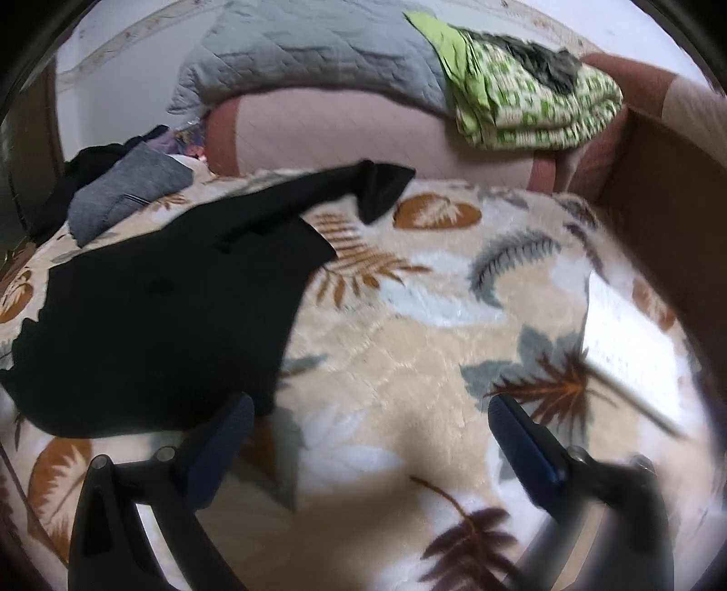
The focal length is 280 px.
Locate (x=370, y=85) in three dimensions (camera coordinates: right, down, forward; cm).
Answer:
(0.2, -43.0, 40.2)

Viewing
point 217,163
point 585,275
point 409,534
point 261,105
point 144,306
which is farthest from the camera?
point 217,163

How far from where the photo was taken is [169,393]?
0.131 meters

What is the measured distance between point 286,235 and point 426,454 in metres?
0.237

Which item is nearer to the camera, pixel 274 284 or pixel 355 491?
pixel 355 491

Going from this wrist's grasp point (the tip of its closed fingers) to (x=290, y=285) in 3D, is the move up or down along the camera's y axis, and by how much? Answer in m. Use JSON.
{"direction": "up", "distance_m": 0.059}

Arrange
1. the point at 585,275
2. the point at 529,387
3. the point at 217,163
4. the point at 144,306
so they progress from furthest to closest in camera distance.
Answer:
the point at 217,163, the point at 585,275, the point at 529,387, the point at 144,306

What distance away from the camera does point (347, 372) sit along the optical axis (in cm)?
18.8

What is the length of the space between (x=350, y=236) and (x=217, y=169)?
0.405m

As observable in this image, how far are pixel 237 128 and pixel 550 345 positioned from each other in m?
0.621

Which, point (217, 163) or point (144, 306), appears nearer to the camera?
point (144, 306)

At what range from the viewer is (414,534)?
0.384 feet

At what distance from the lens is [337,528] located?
0.387 feet

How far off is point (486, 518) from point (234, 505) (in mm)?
148

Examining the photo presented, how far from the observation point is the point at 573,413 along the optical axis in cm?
17.2

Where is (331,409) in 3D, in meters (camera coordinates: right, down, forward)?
(-0.024, 0.062, 0.169)

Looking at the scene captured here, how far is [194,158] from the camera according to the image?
1.527 feet

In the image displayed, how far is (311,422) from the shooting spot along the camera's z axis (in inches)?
6.39

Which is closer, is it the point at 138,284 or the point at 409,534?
the point at 409,534

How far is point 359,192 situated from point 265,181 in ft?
0.586

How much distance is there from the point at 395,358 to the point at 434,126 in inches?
18.63

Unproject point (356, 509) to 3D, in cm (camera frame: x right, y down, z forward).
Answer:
(-0.7, 10.9, 12.7)

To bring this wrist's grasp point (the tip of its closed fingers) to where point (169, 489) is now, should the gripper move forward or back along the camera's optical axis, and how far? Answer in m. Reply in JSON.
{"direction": "back", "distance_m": 0.083}

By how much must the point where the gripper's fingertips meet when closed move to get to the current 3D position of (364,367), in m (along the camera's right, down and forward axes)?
(-0.005, 0.002, 0.061)

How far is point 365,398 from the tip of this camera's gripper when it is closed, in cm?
5.0

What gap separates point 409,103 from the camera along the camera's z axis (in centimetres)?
42.4

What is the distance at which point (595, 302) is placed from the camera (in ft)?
0.831
